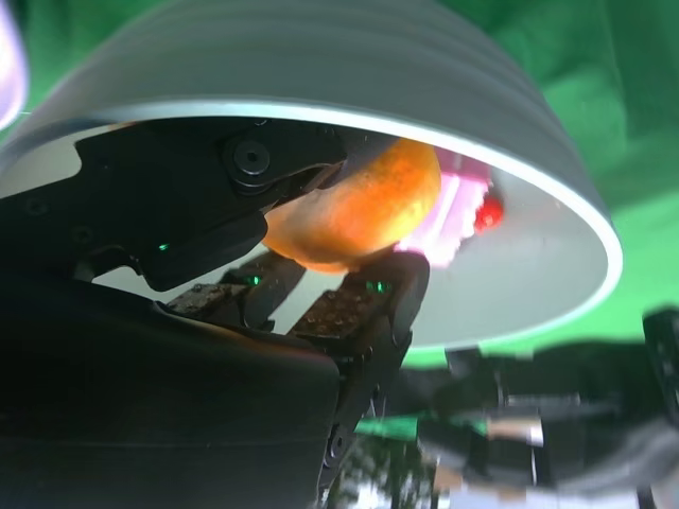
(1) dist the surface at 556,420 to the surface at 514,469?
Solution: about 38 mm
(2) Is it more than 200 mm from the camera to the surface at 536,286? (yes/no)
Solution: no
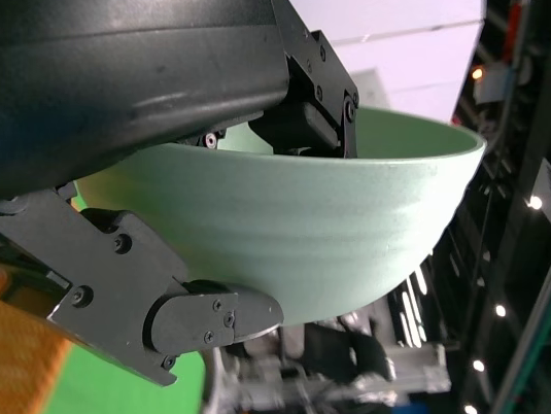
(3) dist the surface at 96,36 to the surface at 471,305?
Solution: about 4874 mm
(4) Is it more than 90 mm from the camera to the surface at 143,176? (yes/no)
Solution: yes
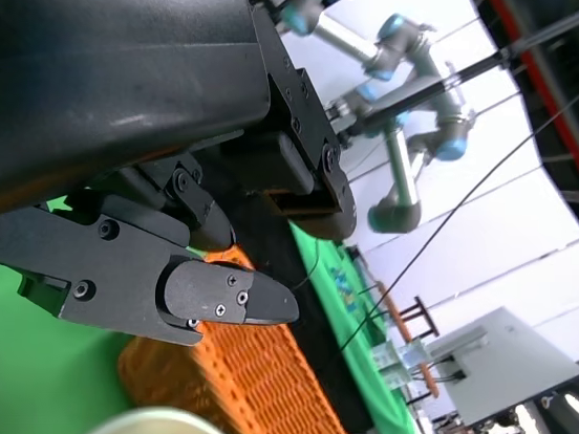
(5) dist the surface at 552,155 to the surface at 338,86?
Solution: about 2341 mm
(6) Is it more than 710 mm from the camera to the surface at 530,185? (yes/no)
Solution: yes
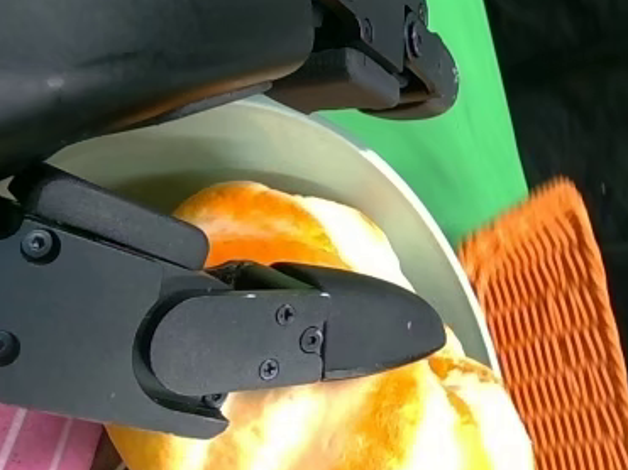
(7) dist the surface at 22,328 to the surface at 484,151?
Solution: about 430 mm
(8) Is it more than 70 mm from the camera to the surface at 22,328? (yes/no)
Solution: yes
